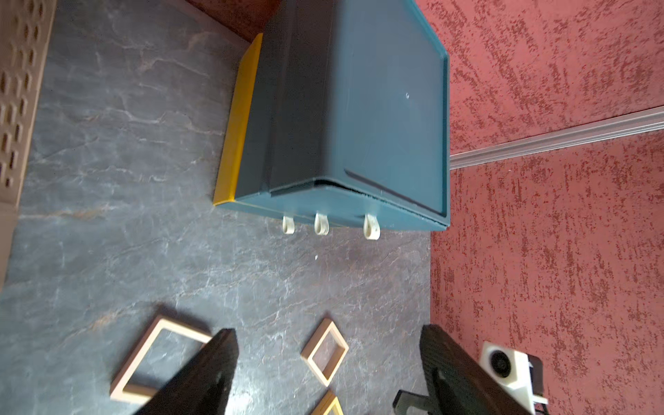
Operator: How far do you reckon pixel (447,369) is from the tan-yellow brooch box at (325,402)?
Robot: Approx. 16.4 inches.
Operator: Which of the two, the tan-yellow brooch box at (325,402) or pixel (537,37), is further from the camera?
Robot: The tan-yellow brooch box at (325,402).
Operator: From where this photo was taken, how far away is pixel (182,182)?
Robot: Approx. 11.2 inches.
